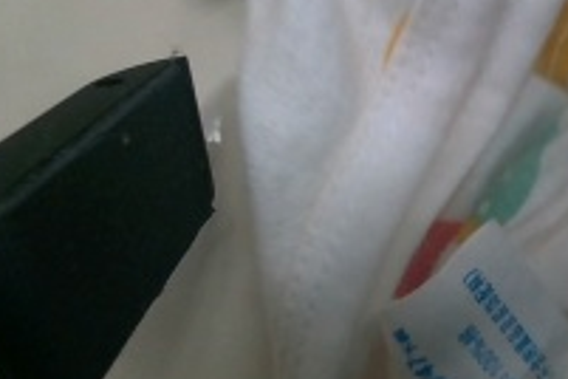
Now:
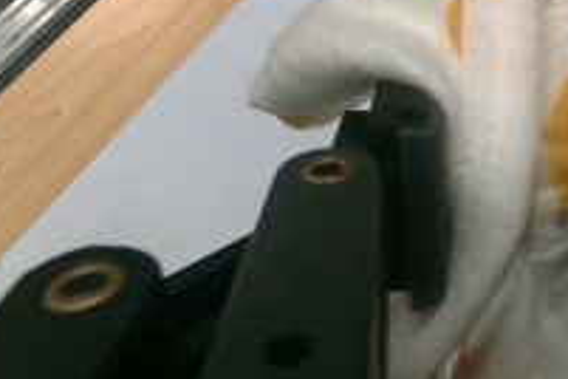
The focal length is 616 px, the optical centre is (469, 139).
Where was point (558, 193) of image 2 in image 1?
moved
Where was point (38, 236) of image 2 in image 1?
out of view
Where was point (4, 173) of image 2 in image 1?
out of view
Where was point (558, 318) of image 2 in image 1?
moved
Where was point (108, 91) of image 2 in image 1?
out of view
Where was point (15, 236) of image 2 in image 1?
out of view
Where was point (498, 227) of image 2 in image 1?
moved
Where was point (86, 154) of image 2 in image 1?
out of view
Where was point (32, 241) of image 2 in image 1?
out of view
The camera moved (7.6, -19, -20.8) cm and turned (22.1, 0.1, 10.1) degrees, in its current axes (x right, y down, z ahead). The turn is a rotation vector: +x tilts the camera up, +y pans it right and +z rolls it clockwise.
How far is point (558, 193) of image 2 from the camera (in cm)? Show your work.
In image 1: it moved, so can't triangulate
Estimated depth: about 9.9 cm
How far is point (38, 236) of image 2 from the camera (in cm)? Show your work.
In image 1: out of view, so can't triangulate
Estimated depth: about 37.2 cm
